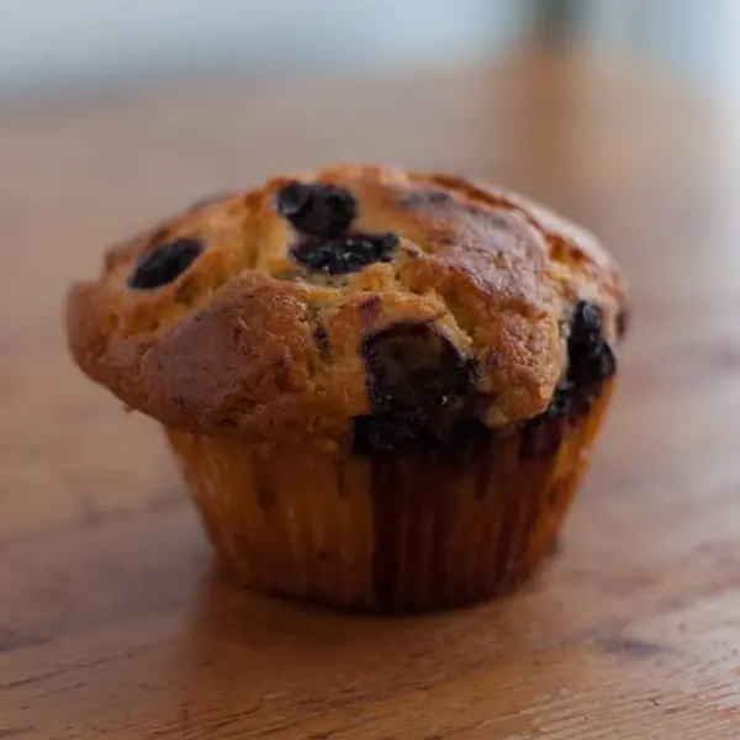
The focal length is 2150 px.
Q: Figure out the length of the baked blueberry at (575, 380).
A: 0.9 inches
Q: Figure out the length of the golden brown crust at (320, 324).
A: 3.1 inches
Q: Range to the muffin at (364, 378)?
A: 11.9 inches
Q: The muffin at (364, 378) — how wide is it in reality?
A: 3.1 inches
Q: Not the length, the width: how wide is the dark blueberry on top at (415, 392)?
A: 0.7 inches
